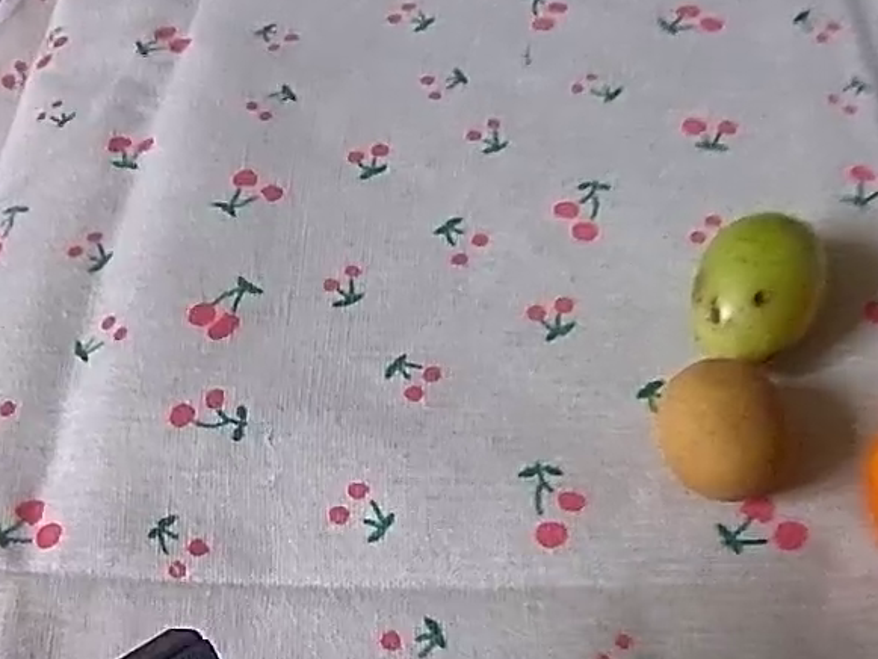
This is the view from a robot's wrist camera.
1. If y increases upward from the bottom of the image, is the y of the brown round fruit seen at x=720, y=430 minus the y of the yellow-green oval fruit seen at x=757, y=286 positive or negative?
Negative
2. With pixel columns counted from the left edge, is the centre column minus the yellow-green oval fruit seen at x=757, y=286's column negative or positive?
Negative
